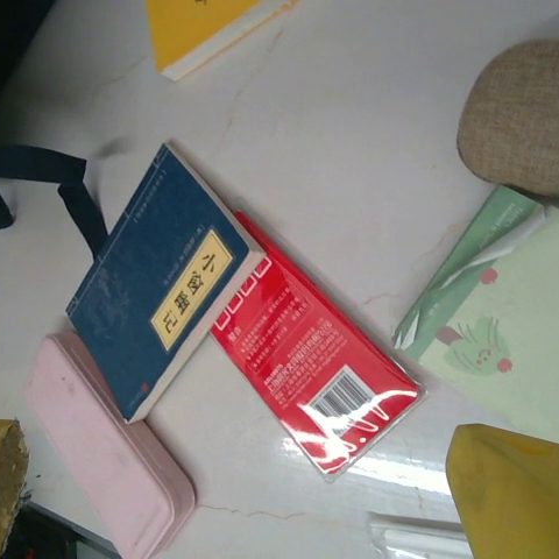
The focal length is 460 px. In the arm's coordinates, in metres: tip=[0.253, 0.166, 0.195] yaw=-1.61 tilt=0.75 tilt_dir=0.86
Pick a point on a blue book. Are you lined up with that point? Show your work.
Blue book: at (167, 284)
Spot straight below the gripper: (427, 341)
Error right in the image ≈ -0.183 m
Error up in the image ≈ 0.022 m
Image right, in the arm's axes = (cos(yaw), sin(yaw)) = (cos(-1.61), sin(-1.61)) = (-0.039, -0.999)
Image up, in the arm's axes = (-sin(yaw), cos(yaw)) = (0.999, -0.039)
Move = error right × image right + error up × image up = -0.183 × (-0.039, -0.999) + 0.022 × (0.999, -0.039) = (0.029, 0.182) m
Goal = tip + move = (0.253, 0.166) + (0.029, 0.182) = (0.282, 0.348) m
Length of the move = √(0.029² + 0.182²) = 0.184 m
Lined up (within 0.02 m)? 0.184 ≥ 0.02, so no
